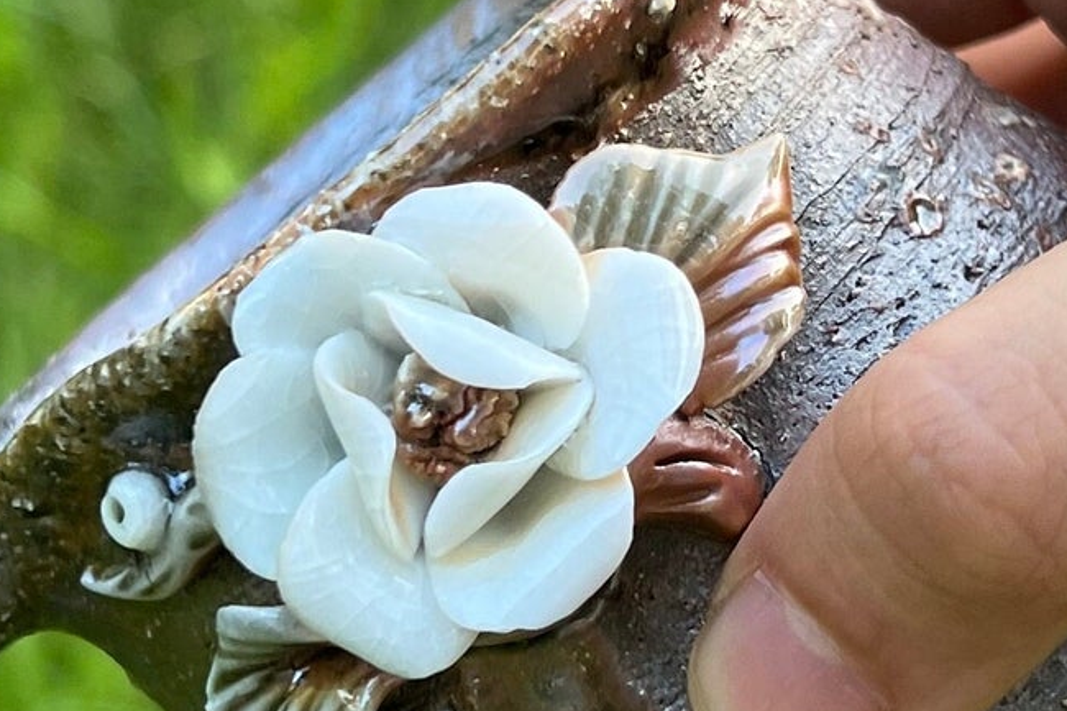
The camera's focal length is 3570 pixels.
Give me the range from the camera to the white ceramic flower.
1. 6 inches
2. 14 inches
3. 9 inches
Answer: 3
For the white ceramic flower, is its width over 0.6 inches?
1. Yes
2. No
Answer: 1
